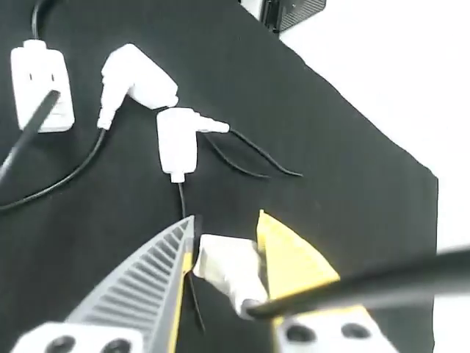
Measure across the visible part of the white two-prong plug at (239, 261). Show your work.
True size: about 2.1 cm
Endpoints: (215, 288), (256, 244)
Size in pixels = sqrt((256 - 215)^2 + (288 - 244)^2) = 60 px
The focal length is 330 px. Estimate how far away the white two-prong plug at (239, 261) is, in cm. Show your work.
Depth = focal length * true size / size in pixels = 330 * 2.1 / 60 = 11.6 cm
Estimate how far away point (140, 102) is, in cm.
25.4
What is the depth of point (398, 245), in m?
0.496
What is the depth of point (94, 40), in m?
0.249
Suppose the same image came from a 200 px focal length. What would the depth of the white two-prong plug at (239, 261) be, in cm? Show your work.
Depth = focal length * true size / size in pixels = 200 * 2.1 / 60 = 7.0 cm
